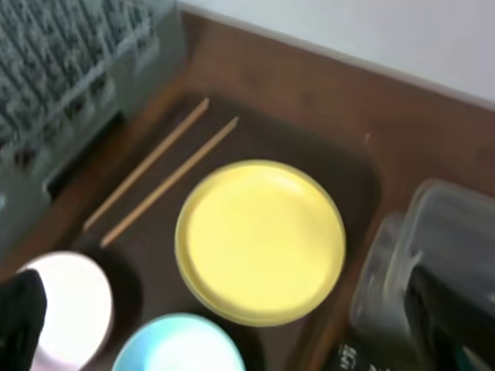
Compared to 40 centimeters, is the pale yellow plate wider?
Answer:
no
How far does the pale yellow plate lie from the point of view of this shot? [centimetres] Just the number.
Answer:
42.7
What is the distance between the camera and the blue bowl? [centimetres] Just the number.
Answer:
35.1
